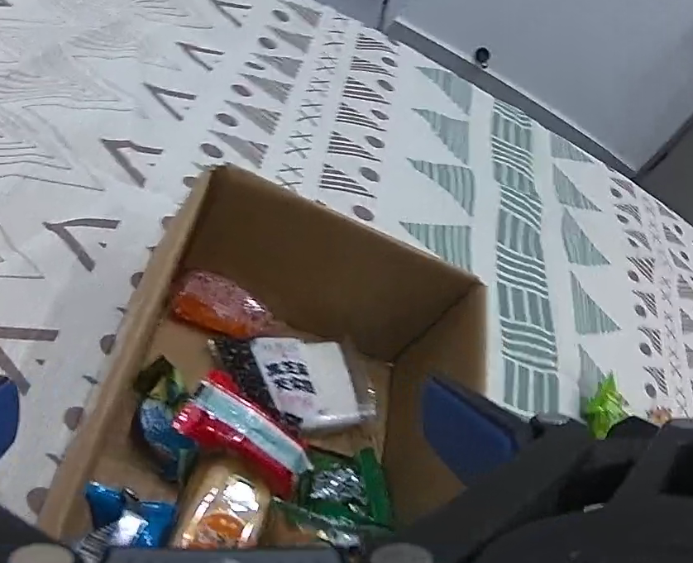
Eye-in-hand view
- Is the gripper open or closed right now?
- It's open.
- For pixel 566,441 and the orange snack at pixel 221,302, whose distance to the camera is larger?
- The orange snack at pixel 221,302
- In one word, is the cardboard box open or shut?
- Open
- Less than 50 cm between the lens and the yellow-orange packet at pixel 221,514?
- Yes
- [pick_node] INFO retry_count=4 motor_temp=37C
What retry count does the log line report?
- The log line reports a retry count of 4.
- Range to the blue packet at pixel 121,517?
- 23.1 cm
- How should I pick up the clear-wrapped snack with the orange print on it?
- Grip it gently around the middle so that what's inside doesn't get crushed.
